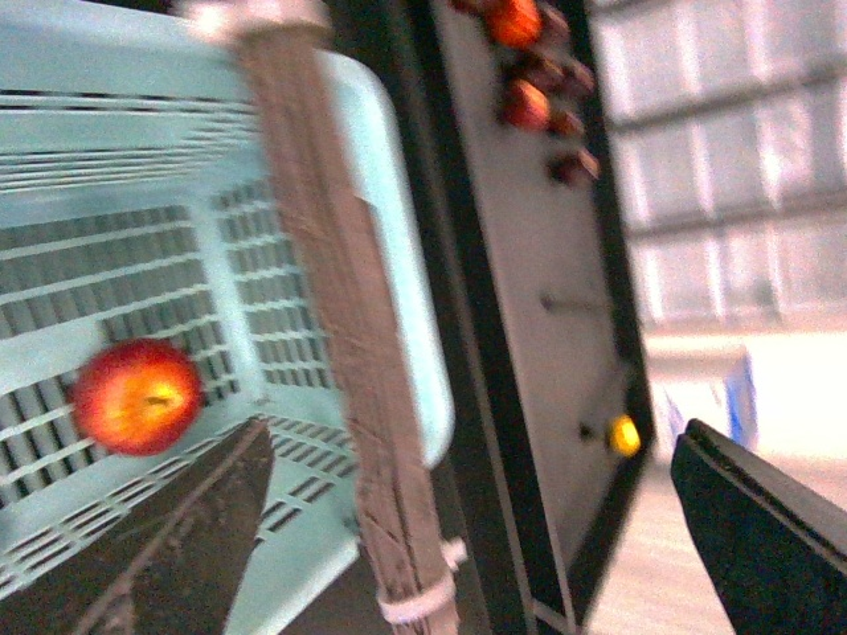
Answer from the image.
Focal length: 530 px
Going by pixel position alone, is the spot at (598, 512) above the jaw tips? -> no
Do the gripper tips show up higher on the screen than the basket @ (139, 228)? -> no
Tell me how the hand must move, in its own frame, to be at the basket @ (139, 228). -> 23.0 centimeters left, then 7.1 centimeters down, then 31.3 centimeters forward
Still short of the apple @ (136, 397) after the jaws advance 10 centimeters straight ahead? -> yes
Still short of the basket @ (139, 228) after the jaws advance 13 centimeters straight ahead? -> yes
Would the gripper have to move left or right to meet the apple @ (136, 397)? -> left
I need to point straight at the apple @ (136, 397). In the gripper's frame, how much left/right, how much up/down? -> 20.1 centimeters left, then 15.1 centimeters down
